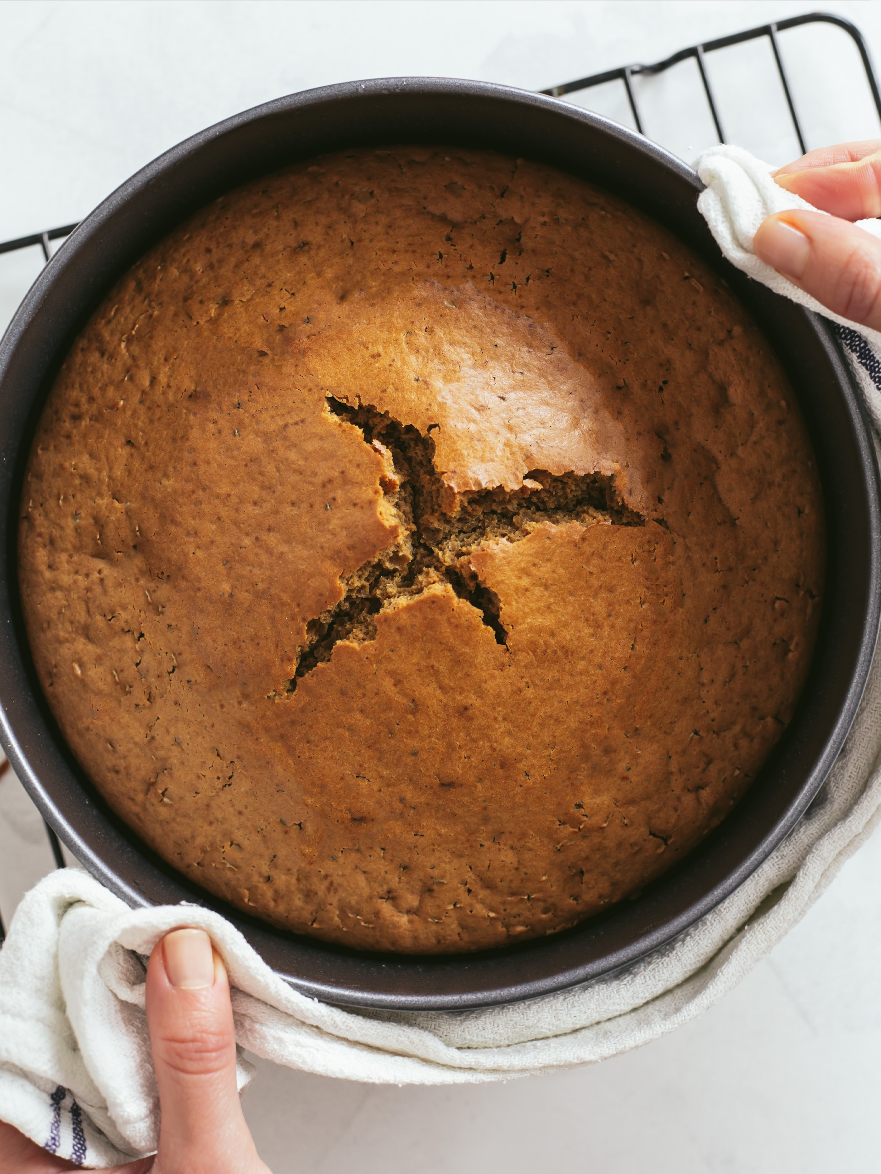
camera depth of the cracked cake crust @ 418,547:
13 inches
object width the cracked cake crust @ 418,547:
8 inches
